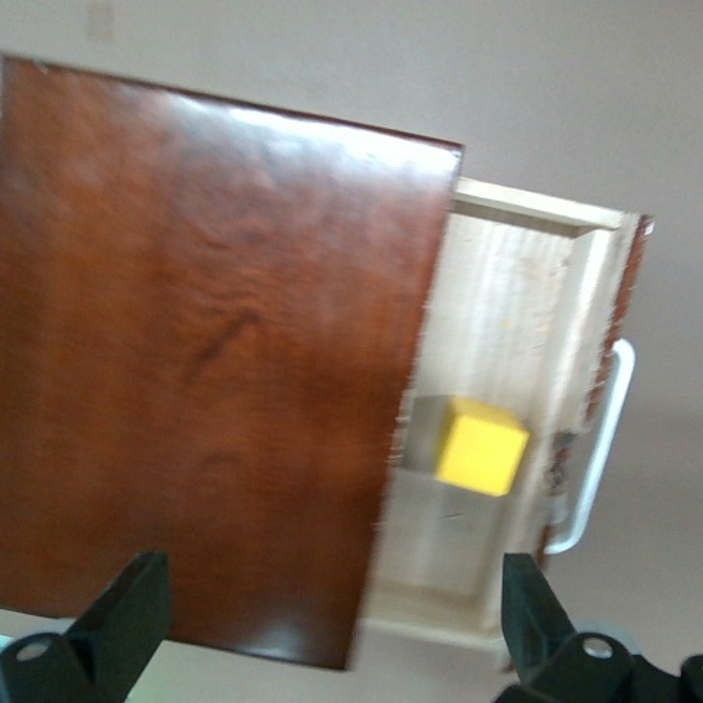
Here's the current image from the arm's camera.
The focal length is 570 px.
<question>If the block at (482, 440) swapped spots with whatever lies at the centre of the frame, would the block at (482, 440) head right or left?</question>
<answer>Left.</answer>
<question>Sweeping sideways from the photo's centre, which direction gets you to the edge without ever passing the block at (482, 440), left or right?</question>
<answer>Left.</answer>
